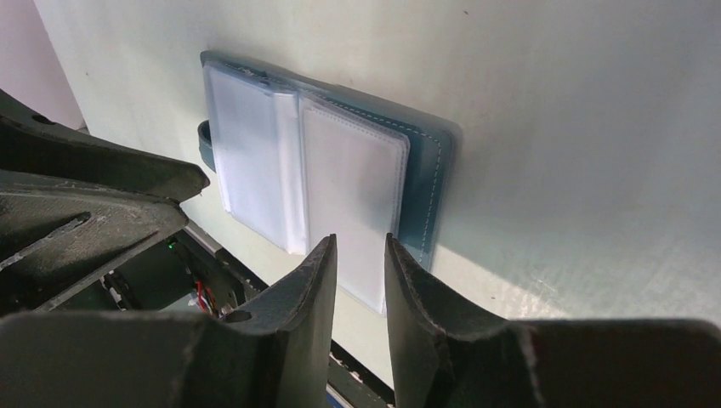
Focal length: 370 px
lateral move to align with the holder located at (340, 178): Left 9 millimetres
